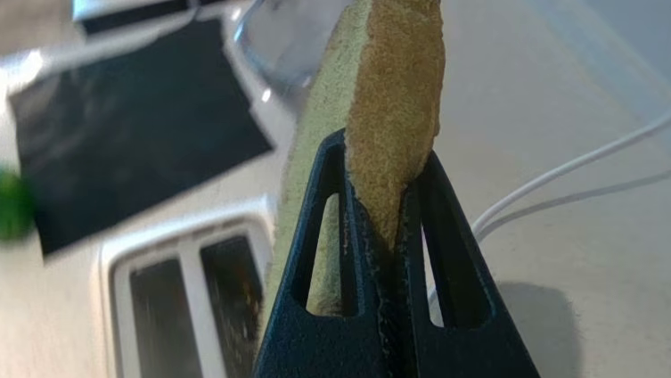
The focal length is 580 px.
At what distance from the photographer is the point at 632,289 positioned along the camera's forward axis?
484 millimetres

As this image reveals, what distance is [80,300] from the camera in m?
0.518

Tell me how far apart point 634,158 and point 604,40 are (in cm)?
13.7

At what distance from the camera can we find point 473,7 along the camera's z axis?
0.739 metres

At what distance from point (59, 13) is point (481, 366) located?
9.039 ft

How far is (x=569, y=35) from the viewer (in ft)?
2.189

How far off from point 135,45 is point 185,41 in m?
0.068

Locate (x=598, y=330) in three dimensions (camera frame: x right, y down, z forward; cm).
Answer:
(21.0, 11.3, 46.6)

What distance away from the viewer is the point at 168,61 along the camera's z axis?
0.721 meters

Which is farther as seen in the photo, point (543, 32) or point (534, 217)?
point (543, 32)

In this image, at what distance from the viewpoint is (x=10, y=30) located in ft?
7.781

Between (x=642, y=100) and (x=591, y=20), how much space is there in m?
0.109

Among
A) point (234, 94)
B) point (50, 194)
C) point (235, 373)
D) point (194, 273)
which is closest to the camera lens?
point (235, 373)

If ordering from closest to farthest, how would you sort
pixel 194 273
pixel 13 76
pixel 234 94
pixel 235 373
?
pixel 235 373 → pixel 194 273 → pixel 234 94 → pixel 13 76

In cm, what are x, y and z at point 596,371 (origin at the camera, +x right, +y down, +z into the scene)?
(20.0, 14.0, 44.6)

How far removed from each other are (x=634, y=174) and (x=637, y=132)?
0.053 m

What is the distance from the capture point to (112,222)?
0.569 m

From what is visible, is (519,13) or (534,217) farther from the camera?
(519,13)

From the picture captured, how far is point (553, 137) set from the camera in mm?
593

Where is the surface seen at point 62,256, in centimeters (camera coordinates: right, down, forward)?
(-26.6, 6.6, 54.8)

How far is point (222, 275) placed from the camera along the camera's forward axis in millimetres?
335

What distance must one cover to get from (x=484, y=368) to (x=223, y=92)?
2.086ft

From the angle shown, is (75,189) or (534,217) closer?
(534,217)
